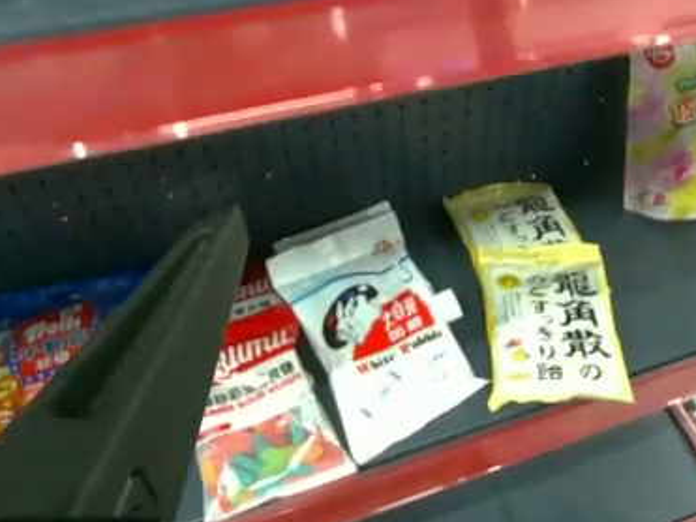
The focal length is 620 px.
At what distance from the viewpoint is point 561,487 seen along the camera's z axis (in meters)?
0.867

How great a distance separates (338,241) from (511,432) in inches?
9.82

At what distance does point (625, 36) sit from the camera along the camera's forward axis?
25.0 cm

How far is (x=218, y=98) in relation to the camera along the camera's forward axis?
0.781ft

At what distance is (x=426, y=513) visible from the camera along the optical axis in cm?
86.9

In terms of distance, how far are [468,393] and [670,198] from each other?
0.343 m

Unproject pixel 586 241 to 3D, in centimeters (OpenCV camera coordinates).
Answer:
(27.4, -2.2, 67.3)

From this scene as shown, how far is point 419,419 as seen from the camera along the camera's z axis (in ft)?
1.783

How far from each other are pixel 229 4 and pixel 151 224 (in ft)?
1.493

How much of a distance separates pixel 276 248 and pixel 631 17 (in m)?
0.476

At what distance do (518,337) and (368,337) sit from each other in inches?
5.61

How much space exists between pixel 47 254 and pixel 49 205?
5.9cm

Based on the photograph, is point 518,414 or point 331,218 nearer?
point 518,414

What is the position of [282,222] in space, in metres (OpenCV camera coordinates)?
(-0.069, -0.041, 0.694)

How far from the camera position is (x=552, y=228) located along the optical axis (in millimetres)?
664

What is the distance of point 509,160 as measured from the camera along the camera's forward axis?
0.710m

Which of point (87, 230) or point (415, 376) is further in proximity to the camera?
point (87, 230)

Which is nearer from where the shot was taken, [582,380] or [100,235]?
[582,380]

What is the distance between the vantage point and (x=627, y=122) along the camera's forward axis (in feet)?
2.132

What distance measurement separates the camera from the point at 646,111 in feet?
2.073

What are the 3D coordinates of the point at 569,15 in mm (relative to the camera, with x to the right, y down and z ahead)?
(92, -102, 245)
